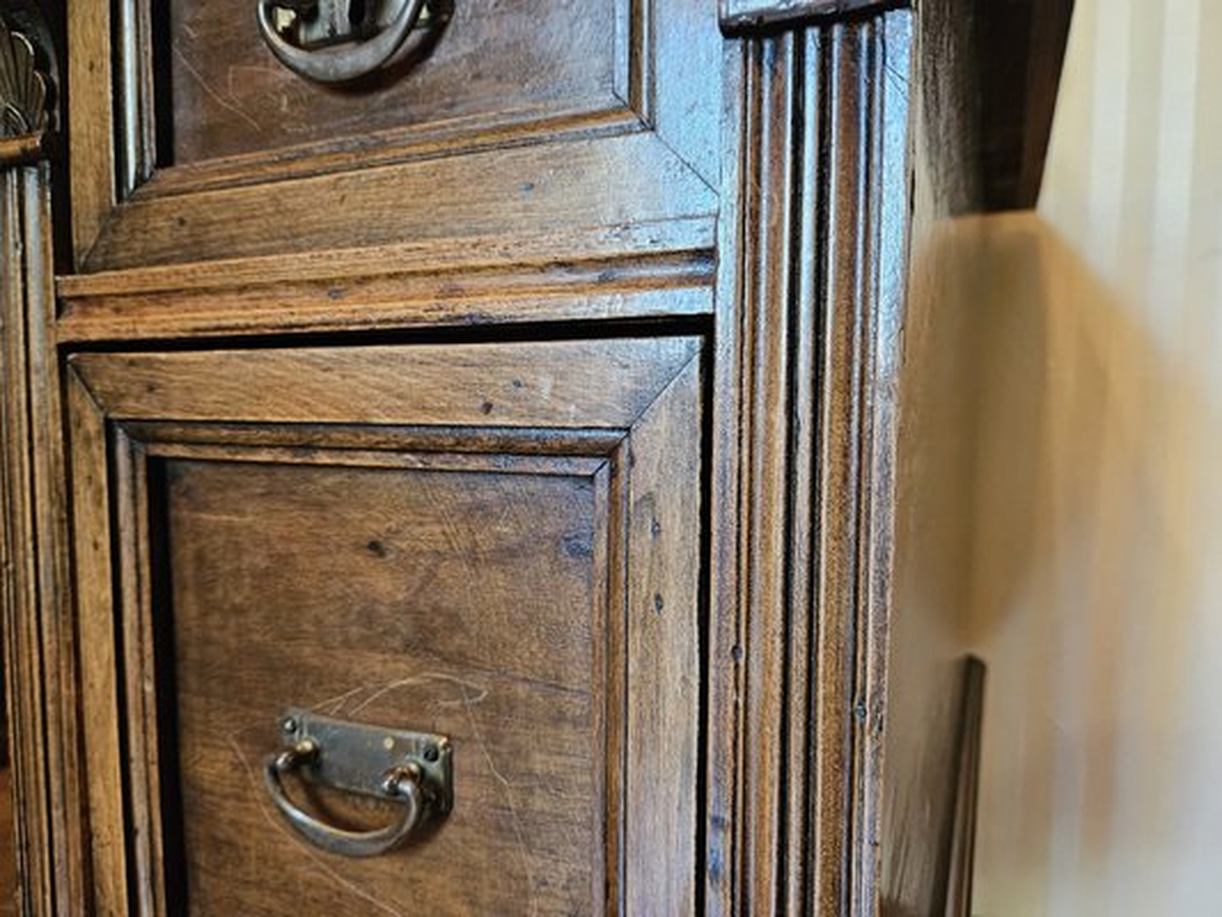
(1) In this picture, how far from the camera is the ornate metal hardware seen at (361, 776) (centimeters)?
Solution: 56.1 centimeters
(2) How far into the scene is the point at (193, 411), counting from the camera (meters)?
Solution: 0.584 meters
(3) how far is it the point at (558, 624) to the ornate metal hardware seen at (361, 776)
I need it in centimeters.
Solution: 13.1 centimeters
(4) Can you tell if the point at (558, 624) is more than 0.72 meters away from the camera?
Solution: No
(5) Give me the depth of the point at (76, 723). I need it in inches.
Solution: 25.0 inches
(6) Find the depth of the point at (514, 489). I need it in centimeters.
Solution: 51.7 centimeters
